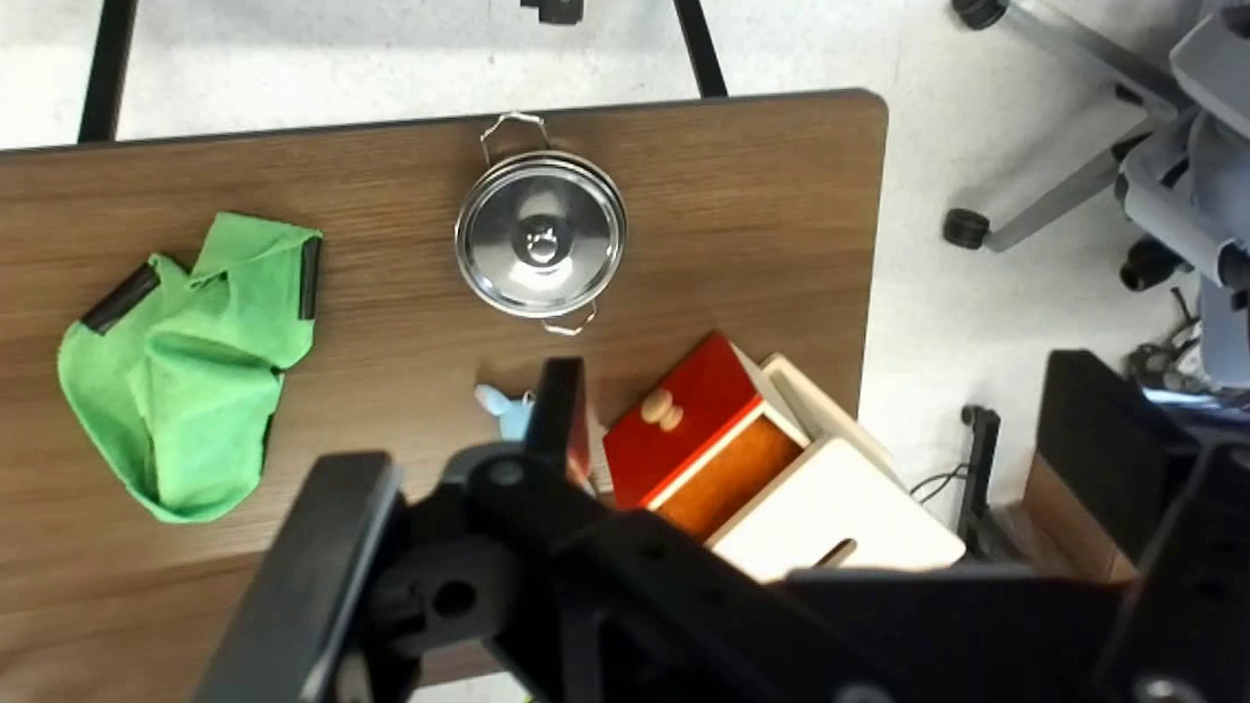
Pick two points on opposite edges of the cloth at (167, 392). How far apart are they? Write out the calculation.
Actual size ≈ 17.3 cm
Edge pixels: (129, 492), (237, 213)
Apparent size = √((237 − 129)² + (492 − 213)²) = 299 px
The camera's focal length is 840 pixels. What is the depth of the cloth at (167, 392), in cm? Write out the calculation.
Depth = focal length × actual size ÷ apparent size = 840 × 17.3 ÷ 299 = 48.6 cm
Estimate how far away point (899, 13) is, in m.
1.202
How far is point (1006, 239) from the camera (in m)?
1.289
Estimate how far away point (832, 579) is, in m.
0.097
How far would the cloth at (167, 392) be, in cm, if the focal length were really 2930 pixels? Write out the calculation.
Depth = focal length × actual size ÷ apparent size = 2930 × 17.3 ÷ 299 = 169.5 cm
